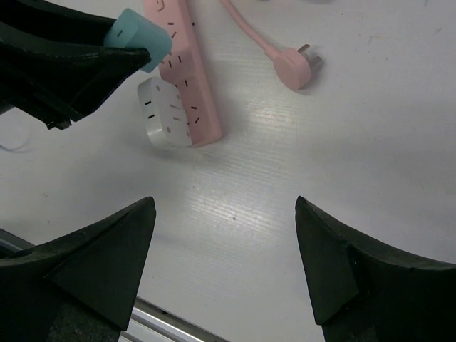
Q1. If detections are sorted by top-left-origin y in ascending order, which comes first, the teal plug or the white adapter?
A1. the teal plug

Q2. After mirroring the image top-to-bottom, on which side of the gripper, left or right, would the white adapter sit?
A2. left

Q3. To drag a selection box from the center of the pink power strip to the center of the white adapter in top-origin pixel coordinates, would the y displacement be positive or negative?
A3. positive

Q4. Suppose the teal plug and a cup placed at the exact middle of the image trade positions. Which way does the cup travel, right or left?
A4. left

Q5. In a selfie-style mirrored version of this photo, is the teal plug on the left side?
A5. no

